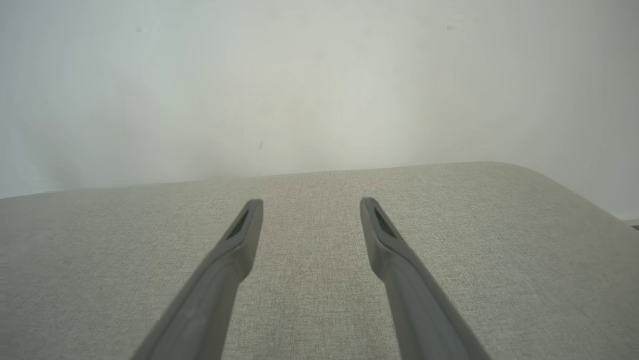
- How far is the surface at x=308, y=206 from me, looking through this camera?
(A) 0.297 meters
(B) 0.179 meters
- A
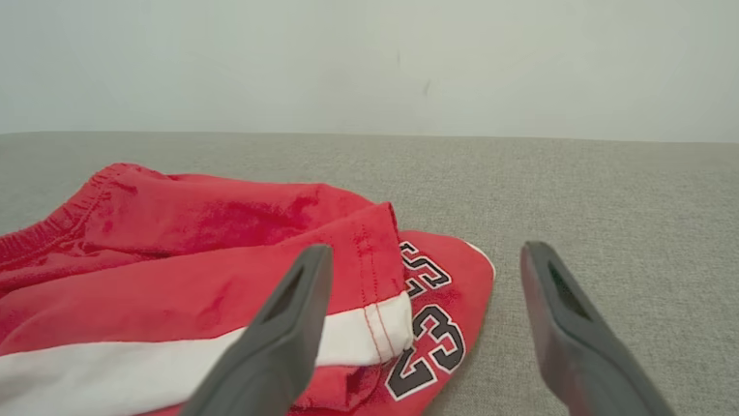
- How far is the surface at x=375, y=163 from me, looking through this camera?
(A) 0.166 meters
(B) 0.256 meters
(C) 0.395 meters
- C
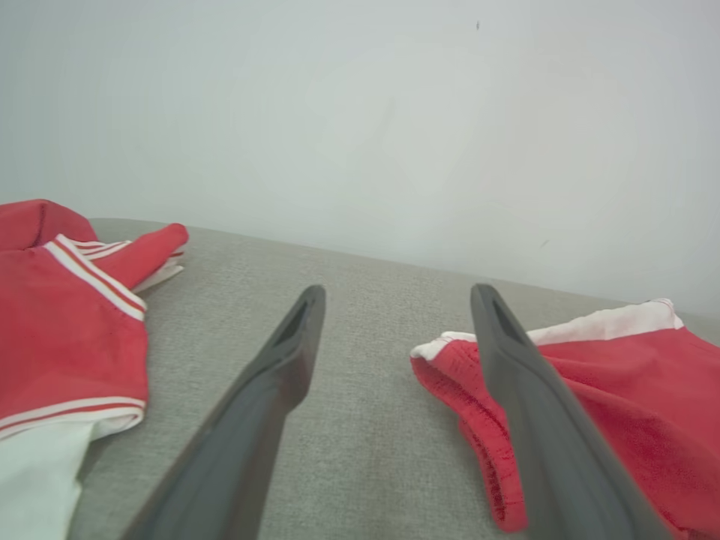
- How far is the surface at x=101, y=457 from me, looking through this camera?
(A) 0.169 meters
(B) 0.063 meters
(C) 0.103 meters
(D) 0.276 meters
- A
